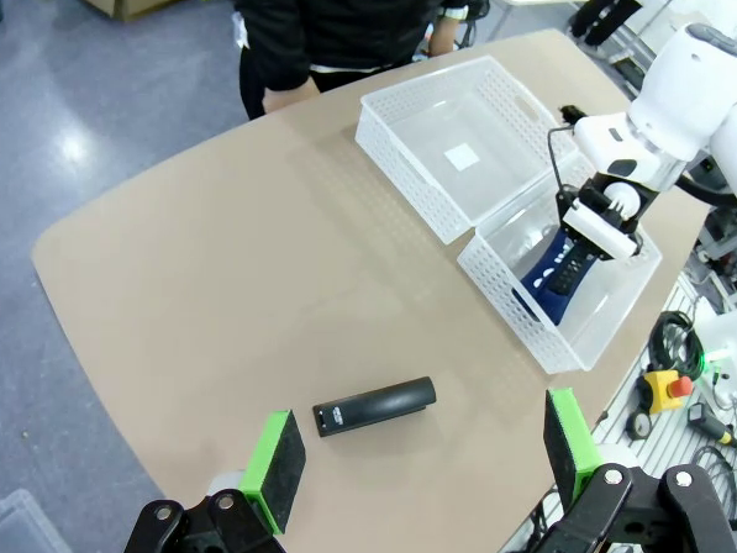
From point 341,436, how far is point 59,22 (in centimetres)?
243.2

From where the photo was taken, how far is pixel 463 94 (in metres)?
0.69

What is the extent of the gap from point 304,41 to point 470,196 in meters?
0.34

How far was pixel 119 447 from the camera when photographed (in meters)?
1.09

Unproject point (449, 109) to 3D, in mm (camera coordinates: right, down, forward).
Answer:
(129, -268, 675)

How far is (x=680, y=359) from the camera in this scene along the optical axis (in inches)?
31.22

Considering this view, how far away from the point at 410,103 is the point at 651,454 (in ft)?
2.52

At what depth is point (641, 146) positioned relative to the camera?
37.2 cm

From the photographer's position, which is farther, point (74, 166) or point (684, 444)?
point (74, 166)

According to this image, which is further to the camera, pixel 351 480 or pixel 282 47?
pixel 282 47

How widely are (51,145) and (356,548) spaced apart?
5.741 ft

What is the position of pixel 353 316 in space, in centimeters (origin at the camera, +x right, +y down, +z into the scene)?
(-1.6, 4.4, 49.1)

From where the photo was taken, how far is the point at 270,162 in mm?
539

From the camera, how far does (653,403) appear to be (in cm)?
70.1

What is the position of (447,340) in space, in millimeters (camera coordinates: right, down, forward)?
(92, 74, 514)

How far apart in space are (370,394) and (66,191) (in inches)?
58.13

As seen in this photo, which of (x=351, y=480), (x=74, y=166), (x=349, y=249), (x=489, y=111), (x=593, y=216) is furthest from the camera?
(x=74, y=166)

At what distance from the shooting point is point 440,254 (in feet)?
1.83

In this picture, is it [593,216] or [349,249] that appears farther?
[349,249]

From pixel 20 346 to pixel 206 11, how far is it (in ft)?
5.78

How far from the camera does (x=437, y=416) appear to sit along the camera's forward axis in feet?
1.55

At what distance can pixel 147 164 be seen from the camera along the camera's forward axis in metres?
1.47

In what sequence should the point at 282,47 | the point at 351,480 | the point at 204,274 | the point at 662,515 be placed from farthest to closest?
1. the point at 282,47
2. the point at 204,274
3. the point at 351,480
4. the point at 662,515
